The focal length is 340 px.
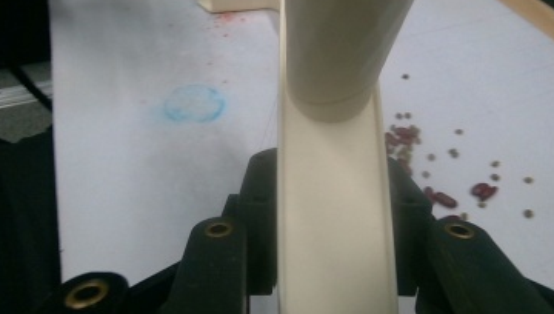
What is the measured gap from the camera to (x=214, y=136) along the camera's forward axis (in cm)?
26.0

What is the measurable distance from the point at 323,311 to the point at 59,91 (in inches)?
11.89

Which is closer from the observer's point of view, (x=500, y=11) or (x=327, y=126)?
(x=327, y=126)

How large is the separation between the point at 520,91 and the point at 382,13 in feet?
1.046

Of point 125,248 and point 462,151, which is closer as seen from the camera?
point 125,248

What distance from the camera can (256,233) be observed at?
79mm

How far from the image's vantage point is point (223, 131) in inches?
10.35

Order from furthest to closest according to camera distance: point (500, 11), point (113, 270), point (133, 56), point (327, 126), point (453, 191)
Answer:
point (500, 11)
point (133, 56)
point (453, 191)
point (113, 270)
point (327, 126)

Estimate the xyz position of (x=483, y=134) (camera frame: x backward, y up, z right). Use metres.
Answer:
(-0.269, 0.019, 0.172)

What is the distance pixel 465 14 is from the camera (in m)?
0.379

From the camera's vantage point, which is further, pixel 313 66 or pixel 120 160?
pixel 120 160

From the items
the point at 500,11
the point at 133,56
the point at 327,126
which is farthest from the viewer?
the point at 500,11

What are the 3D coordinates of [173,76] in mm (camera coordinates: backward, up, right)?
(-301, 71, -91)

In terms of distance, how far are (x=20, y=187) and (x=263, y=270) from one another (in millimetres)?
293

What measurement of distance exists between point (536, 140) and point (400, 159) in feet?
0.405

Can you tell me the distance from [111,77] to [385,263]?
0.968ft

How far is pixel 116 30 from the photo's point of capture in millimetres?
339

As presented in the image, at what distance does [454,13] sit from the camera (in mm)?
380

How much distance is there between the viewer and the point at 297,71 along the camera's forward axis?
8.5cm

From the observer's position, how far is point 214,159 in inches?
9.71

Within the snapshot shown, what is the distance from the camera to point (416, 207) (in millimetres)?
78

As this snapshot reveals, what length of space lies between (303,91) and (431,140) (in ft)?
0.689

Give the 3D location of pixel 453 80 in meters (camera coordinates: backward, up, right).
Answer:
(-0.309, 0.072, 0.166)
